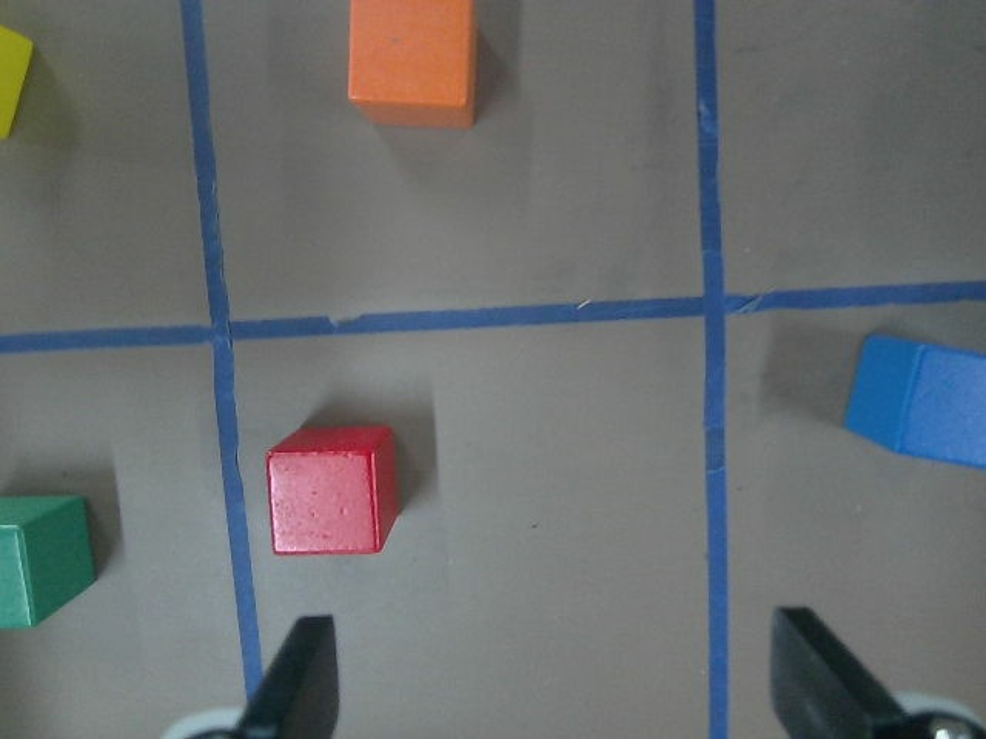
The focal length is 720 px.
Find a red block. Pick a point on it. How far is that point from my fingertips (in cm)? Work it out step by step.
Where the fingertips would meet: at (548, 627), depth ≈ 16.0 cm
Red block: at (330, 476), depth ≈ 31.6 cm
Forward = object depth - fingertip depth = 31.6 - 16.0 = 15.6 cm
Right of the fingertips ≈ -8.5 cm
Down from the fingertips ≈ -1.0 cm
Total distance = √(forward² + right² + down²) = √(15.6² + (-8.5)² + (-1.0)²) = 17.8 cm
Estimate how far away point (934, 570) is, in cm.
36.6
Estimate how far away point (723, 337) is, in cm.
35.3
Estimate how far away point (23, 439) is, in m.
0.37
